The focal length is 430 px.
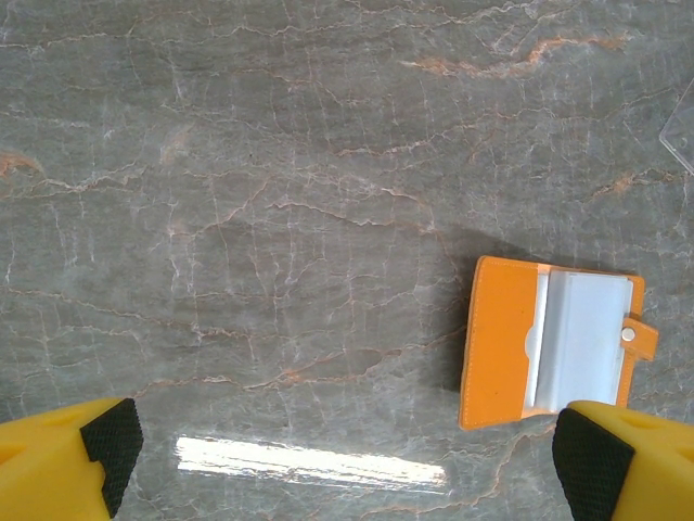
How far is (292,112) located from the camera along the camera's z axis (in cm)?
24.4

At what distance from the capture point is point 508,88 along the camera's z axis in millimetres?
280

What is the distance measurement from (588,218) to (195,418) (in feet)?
0.954

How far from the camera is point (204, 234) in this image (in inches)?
9.25

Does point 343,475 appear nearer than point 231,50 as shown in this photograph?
No

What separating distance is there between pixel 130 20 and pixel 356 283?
187 mm

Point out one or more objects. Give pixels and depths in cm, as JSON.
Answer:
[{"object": "orange card holder", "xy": [501, 342], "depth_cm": 26.3}, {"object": "pale blue-grey credit card", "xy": [586, 337], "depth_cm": 28.9}]

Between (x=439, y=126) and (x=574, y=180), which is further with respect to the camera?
(x=574, y=180)

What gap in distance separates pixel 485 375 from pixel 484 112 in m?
0.167

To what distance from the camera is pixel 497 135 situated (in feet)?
0.918

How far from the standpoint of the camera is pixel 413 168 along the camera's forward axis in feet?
0.870

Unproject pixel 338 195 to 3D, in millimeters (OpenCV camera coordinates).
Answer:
(-2, -39, 254)

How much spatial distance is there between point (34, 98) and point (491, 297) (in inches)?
10.59

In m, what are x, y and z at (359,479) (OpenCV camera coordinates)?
(0.011, 0.136, 0.266)

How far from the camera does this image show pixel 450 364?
27.8 centimetres

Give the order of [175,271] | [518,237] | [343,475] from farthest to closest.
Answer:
[518,237], [343,475], [175,271]

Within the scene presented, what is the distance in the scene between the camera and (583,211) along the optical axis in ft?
0.987

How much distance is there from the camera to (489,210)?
0.921ft
